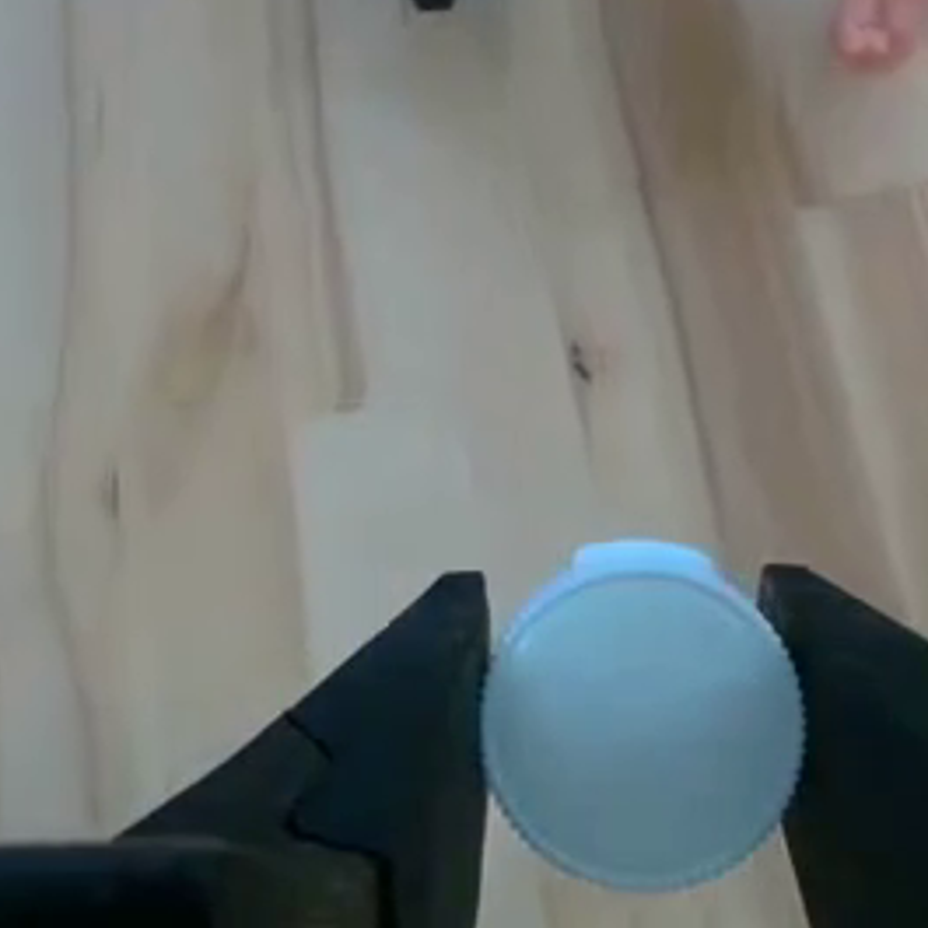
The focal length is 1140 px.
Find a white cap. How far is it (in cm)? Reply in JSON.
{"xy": [646, 716], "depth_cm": 9.1}
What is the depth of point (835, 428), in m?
0.25
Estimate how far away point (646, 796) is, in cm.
9.0
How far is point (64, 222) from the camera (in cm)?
28.4
